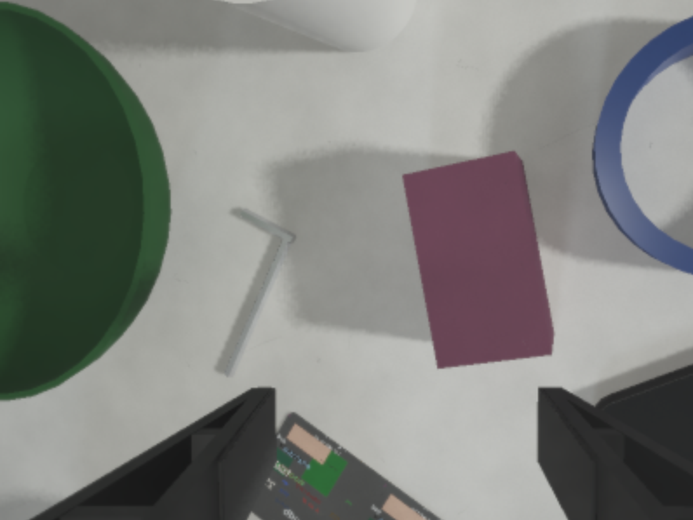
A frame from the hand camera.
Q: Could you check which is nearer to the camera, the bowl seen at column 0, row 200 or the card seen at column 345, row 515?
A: card
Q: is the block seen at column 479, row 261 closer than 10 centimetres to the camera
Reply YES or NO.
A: NO
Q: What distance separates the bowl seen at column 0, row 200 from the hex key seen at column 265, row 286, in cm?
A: 15.4
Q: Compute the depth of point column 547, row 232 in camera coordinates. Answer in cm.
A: 24.1
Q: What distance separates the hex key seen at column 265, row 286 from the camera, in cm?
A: 28.1
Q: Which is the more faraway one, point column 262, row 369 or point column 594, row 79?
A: point column 262, row 369
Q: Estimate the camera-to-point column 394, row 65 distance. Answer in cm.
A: 25.8
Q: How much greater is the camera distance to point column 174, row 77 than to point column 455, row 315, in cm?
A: 8.1
